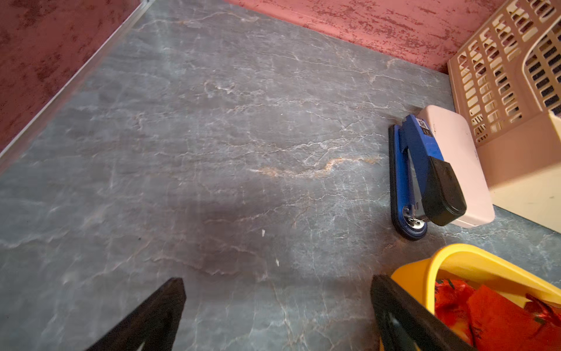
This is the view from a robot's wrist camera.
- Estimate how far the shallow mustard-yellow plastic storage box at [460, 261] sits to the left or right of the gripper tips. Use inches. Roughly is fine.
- 6 in right
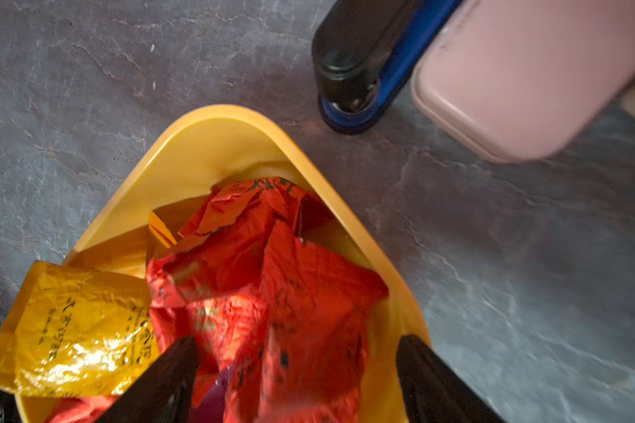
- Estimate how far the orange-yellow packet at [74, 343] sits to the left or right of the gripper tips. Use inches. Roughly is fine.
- 4 in left
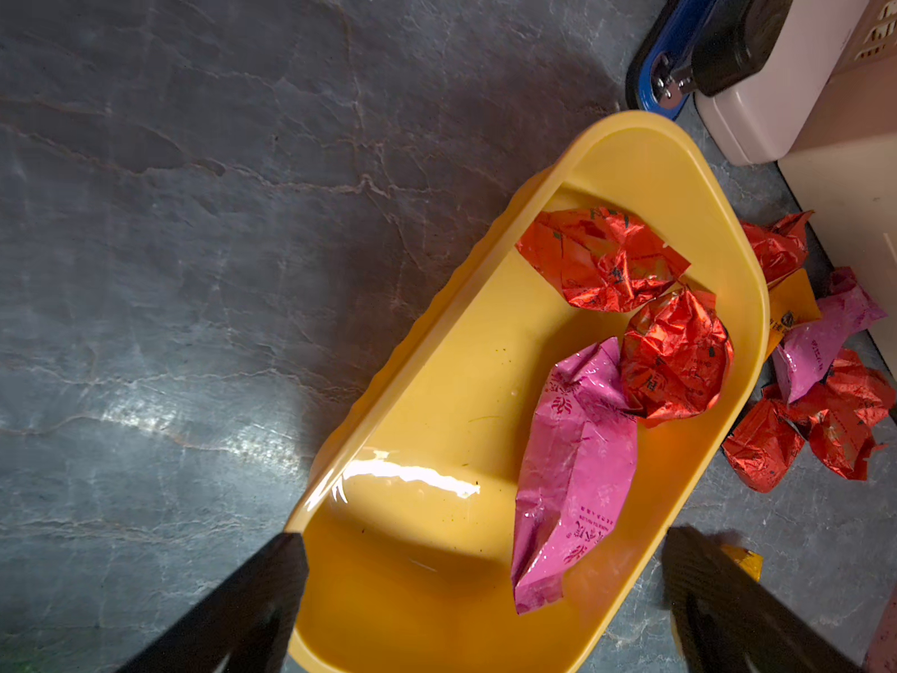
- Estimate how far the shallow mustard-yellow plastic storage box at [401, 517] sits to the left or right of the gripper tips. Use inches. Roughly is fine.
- 2 in left
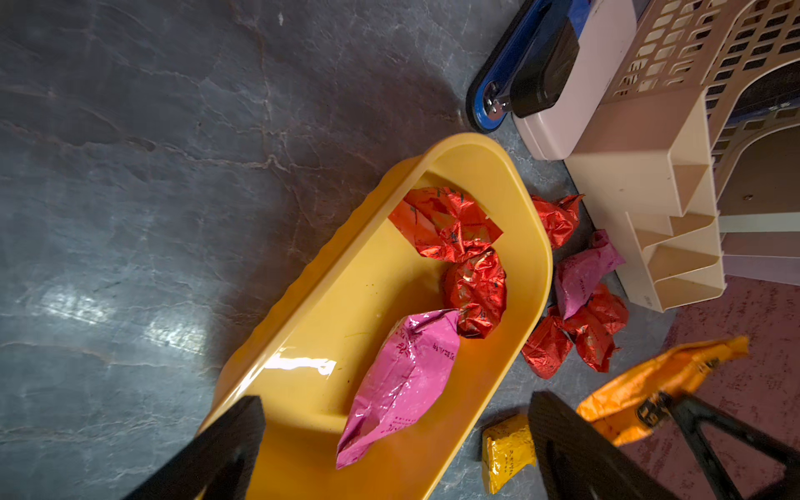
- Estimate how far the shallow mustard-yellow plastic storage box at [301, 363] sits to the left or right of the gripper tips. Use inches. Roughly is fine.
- 3 in left
